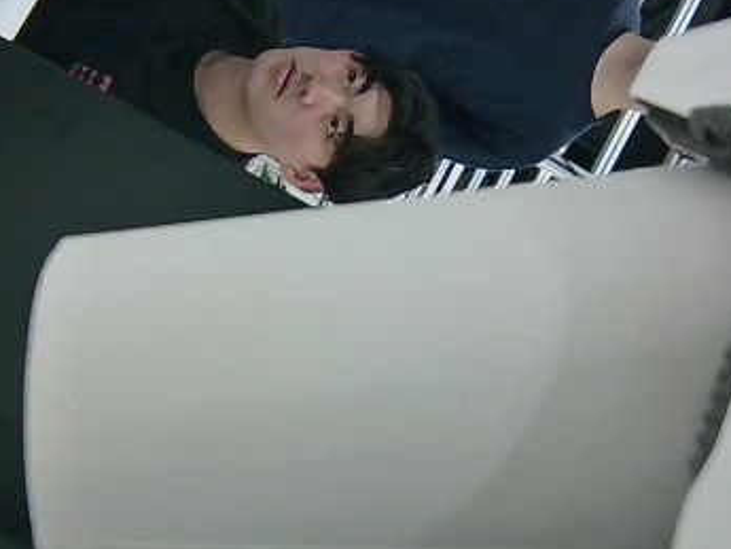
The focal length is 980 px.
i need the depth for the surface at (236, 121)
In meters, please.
Approximately 1.214 meters

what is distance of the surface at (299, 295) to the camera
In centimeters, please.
Approximately 12.5 centimeters

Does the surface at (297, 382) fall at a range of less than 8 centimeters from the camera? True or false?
False

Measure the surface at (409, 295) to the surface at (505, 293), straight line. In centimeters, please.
Approximately 1.2 centimeters

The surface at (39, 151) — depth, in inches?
Approximately 24.7 inches

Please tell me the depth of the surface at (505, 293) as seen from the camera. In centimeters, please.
Approximately 11.8 centimeters

